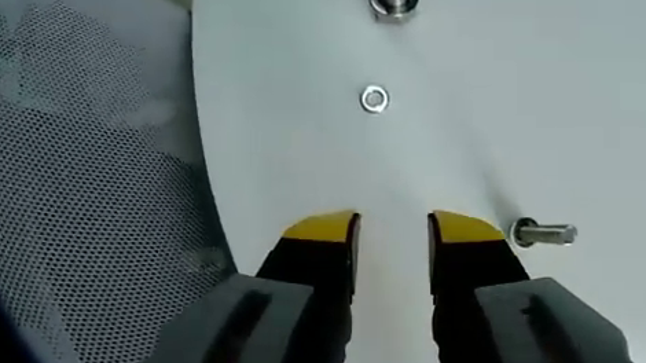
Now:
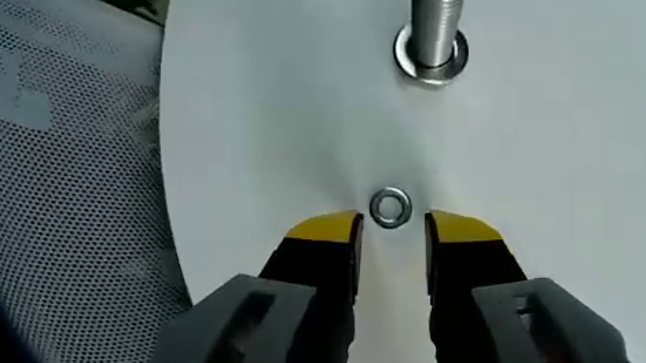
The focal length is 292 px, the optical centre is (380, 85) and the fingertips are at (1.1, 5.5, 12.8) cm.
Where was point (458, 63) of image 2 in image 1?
[412, 3]
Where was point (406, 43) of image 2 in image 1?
out of view
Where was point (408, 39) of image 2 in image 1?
out of view
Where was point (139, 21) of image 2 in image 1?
[171, 7]
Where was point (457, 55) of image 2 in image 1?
out of view
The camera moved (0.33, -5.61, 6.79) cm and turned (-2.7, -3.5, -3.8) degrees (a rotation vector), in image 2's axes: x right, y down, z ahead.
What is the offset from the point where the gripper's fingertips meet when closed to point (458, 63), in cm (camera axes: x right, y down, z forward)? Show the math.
Same point in image 1: (412, 3)
Lens distortion: small
Without the rotation = (412, 3) rotated by (2.7, 3.5, 3.8) degrees = (437, -10)
Disparity in y = -10 - 63 = -73 px
Pixels from centre = -10 - 85 = -95 px
Depth = (focal length × move down - pixels from centre × move ahead) / disparity = (292 × (-5.61) - (-95) × 6.79) / (-73) = (-1638.12 - (-645.05)) / (-73) = -993.07 / (-73) = 13.6 cm
Right of the camera = (x - centre x) × depth / focal length = (458 - 380) × 13.6 / 292 = 3.6 cm
Down from the camera = (y - centre y) × depth / focal length = (63 - 85) × 13.6 / 292 = -1.0 cm
Offset = (right, down, depth) - fingertips = (3.6, -1.0, 13.6) - (1.1, 5.5, 12.8) = (2.5, -6.5, 0.8) cm
If I closed now, would that point be between the fingertips? no
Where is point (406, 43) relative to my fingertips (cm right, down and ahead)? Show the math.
Same point in image 1: out of view, so can't triangulate
Depth ≈ 13.9 cm
Right of the camera = (x - centre x) × depth / focal length = (406 - 380) × 13.9 / 292 = 1.2 cm
Down from the camera = (y - centre y) × depth / focal length = (43 - 85) × 13.9 / 292 = -2.0 cm
Offset = (right, down, depth) - fingertips = (1.2, -2.0, 13.9) - (1.1, 5.5, 12.8) = (0.1, -7.5, 1.1) cm
If I closed now, would that point be between the fingertips? no
